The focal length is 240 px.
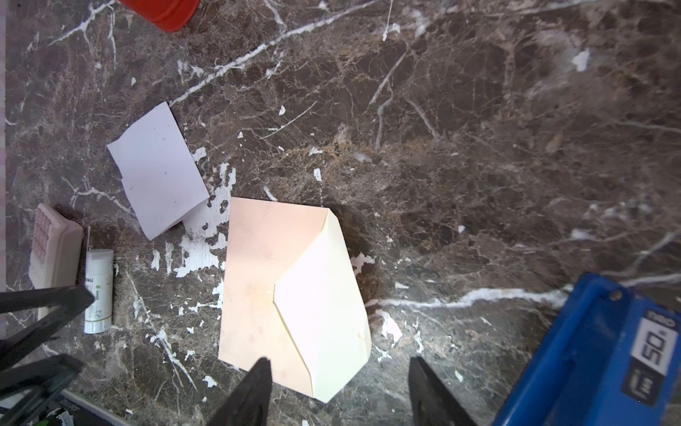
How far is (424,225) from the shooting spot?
18.1 centimetres

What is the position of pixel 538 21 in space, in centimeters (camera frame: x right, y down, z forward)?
(12.9, -11.7, 15.4)

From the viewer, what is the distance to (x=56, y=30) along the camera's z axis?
363 mm

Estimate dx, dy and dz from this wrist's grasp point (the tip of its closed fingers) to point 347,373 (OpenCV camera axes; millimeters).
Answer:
(8, 76, 107)

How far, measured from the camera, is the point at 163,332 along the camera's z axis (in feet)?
0.94

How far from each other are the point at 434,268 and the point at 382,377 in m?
0.09

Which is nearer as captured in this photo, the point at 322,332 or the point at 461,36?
the point at 461,36

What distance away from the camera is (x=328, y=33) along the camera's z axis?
206mm

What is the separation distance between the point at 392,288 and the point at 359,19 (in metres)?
0.21

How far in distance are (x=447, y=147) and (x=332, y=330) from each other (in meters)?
0.17

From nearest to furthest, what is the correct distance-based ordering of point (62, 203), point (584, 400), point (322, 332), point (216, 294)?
point (584, 400) → point (322, 332) → point (216, 294) → point (62, 203)

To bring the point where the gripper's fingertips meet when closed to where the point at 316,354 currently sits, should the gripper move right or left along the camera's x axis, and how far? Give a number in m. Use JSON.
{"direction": "left", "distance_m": 0.019}

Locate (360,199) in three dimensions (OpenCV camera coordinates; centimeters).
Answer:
(1.8, -1.1, 19.8)

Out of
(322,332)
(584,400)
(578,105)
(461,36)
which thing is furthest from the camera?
(322,332)

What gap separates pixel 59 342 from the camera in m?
0.37

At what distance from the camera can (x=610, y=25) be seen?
14.2cm

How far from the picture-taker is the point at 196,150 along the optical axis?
0.26 metres

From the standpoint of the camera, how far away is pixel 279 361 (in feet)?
0.74

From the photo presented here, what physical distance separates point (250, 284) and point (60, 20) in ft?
1.60

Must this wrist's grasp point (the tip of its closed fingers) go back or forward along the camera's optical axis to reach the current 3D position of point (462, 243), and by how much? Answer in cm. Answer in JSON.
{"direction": "forward", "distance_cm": 7.7}

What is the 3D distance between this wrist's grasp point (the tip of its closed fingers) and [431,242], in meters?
0.11

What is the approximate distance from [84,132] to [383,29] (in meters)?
0.43

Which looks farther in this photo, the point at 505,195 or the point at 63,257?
the point at 63,257

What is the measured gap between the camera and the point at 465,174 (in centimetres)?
17.0

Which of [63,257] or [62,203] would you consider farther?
[62,203]

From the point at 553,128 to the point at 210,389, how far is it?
0.38m

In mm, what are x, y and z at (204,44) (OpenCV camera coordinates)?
(-146, -172, 258)
